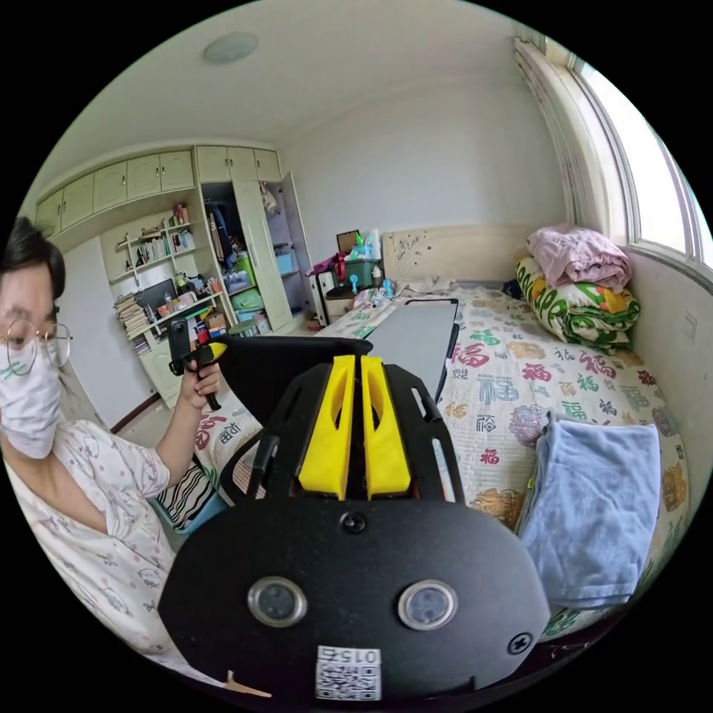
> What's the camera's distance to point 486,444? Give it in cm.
70 cm.
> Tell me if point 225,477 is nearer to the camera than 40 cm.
Nope.
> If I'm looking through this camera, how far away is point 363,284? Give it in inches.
135 in.
